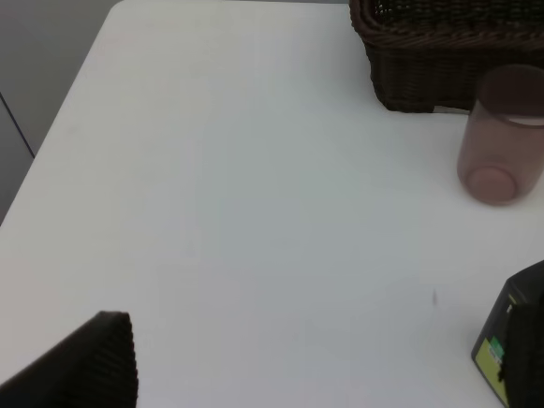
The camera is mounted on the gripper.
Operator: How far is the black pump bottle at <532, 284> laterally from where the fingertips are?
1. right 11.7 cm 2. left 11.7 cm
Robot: 1. right 11.7 cm
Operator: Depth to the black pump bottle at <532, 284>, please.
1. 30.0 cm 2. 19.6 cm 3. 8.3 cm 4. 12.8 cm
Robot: 1. 30.0 cm
